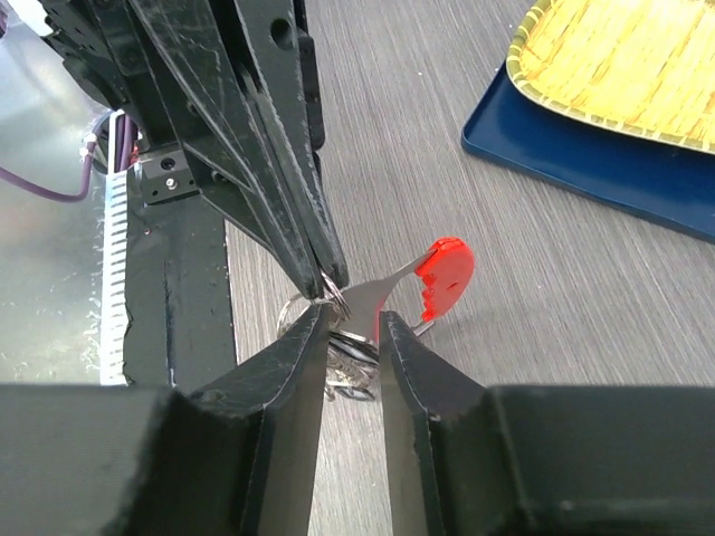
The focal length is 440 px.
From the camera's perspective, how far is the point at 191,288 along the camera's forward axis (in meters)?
0.393

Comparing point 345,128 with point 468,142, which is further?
point 345,128

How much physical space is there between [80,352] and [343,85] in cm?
35.6

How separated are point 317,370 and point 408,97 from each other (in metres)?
0.366

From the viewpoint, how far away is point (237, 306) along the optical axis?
1.245ft

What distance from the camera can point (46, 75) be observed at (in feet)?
1.778

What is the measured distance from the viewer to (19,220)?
462 millimetres

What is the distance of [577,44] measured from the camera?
0.391 metres

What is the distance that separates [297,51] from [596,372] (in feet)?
0.949

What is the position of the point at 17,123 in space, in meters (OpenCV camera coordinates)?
(-0.409, -0.173, 0.519)

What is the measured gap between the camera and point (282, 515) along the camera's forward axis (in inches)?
2.96

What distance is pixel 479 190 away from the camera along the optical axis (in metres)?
0.373

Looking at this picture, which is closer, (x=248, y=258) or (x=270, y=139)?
(x=270, y=139)

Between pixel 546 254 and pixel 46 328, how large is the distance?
1.483ft

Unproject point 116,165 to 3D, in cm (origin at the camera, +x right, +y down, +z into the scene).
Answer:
(-26.0, -10.9, 46.6)

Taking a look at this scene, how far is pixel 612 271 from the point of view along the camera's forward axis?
0.328m

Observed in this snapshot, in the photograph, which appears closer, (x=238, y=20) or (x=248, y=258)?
(x=238, y=20)

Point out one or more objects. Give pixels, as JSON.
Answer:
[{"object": "keyring", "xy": [331, 286]}]
